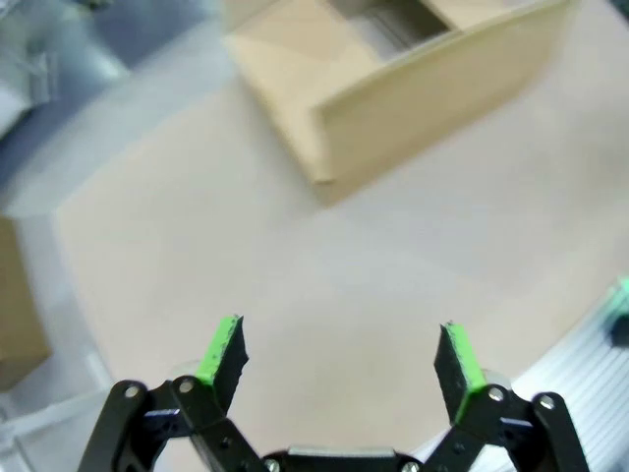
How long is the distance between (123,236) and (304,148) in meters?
0.31

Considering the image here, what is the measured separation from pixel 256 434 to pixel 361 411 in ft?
0.47

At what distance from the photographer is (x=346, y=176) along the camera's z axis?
391mm

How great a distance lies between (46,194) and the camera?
4.882ft

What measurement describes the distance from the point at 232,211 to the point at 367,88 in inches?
10.86

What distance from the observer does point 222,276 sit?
45.8cm

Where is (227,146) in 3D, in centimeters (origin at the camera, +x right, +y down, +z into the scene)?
(-12.3, -13.6, 48.5)

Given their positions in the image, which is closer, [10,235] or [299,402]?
[299,402]

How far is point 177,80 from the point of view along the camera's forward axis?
1.51 metres

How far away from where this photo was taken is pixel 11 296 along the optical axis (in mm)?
1235

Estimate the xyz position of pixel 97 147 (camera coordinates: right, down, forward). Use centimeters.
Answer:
(-107.3, -46.8, 149.9)

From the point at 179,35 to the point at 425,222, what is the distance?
1743 mm

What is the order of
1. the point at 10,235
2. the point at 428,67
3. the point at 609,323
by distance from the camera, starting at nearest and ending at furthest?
the point at 428,67 → the point at 609,323 → the point at 10,235

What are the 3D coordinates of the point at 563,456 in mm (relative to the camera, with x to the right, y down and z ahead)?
(62, 53, 60)

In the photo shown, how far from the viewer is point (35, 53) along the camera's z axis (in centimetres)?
160.5

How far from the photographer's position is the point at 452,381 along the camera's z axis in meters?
0.11

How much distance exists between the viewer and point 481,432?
0.250 ft

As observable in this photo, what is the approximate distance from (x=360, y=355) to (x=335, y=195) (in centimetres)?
20.3

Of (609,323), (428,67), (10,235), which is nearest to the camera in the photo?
(428,67)

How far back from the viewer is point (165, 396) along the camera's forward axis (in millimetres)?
93

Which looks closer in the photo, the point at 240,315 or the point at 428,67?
the point at 428,67

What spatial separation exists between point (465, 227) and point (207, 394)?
0.43 m

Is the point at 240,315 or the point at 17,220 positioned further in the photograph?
the point at 17,220
